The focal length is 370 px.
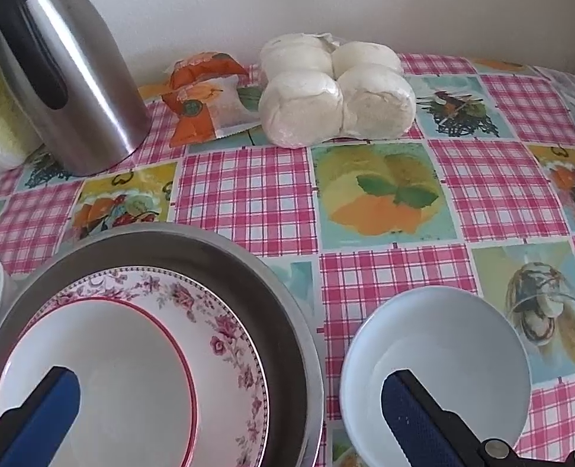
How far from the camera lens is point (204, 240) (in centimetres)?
22.4

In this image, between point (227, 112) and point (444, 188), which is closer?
point (444, 188)

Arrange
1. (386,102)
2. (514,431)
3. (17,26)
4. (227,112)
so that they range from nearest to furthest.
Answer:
(514,431), (17,26), (386,102), (227,112)

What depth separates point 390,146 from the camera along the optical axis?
0.340 meters

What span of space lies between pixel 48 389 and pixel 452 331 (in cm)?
20.8

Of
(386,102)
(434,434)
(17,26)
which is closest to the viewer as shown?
(434,434)

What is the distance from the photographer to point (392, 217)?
0.293 meters

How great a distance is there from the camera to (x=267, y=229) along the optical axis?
0.297 metres

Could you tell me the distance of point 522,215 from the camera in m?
0.283

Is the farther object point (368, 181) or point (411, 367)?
point (368, 181)

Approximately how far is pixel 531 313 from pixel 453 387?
10.6cm

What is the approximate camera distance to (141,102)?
1.246 ft

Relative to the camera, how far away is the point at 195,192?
32.6 cm

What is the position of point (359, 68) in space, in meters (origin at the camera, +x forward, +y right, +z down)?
(0.303, 0.070, -0.149)

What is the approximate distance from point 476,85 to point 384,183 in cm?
23.3

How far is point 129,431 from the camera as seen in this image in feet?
0.594

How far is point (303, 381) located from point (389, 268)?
0.422ft

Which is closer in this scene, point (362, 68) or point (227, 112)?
point (362, 68)

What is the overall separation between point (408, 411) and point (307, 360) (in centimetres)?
9.2

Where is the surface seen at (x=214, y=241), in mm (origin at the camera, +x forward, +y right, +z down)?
(223, -45, 5)

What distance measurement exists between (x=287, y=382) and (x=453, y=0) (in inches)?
20.83

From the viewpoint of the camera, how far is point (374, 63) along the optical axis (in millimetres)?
308

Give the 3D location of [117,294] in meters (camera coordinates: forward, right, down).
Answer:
(0.221, -0.112, 0.040)
